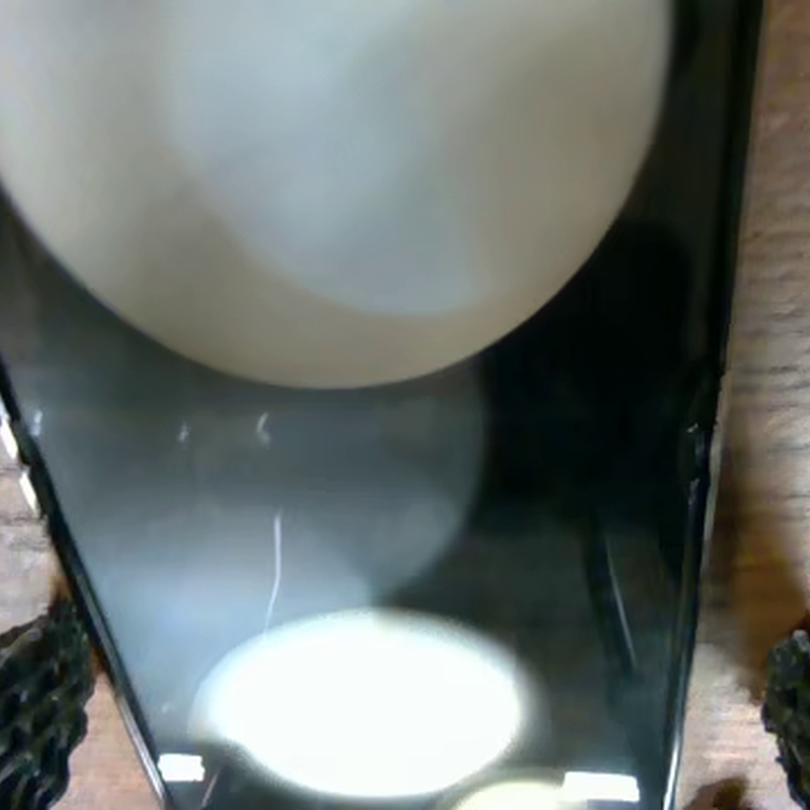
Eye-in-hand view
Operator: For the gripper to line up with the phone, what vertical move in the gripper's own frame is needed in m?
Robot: up by 0.021
